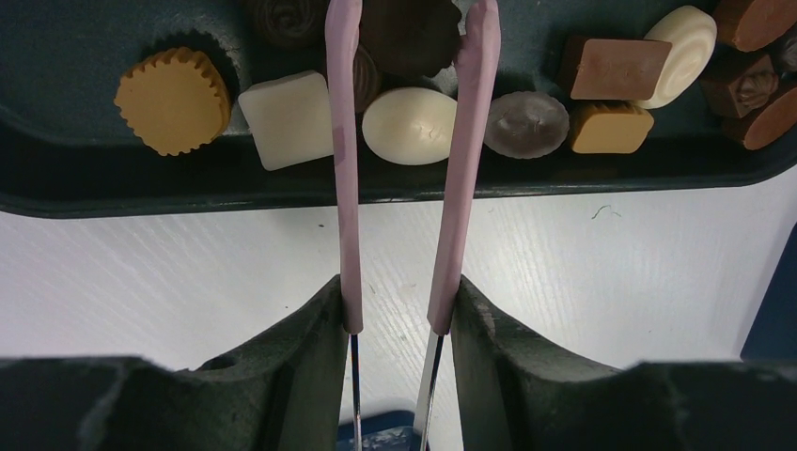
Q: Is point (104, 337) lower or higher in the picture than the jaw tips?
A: Point (104, 337) is lower in the picture.
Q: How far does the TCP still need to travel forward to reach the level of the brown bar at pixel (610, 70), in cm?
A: 5.5 centimetres.
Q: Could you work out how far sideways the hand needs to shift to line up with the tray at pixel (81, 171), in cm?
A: Just about 10.1 centimetres to the left.
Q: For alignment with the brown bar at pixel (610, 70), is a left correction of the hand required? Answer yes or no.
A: No.
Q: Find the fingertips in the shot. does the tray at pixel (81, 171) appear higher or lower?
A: In the shot, the tray at pixel (81, 171) appears higher than the fingertips.
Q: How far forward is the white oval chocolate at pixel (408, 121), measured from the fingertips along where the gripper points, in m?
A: The white oval chocolate at pixel (408, 121): 0.034 metres.
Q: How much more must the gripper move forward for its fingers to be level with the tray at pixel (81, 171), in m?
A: It's 0.015 metres.
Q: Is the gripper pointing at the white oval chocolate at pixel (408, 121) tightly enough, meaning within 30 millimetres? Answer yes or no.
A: No.
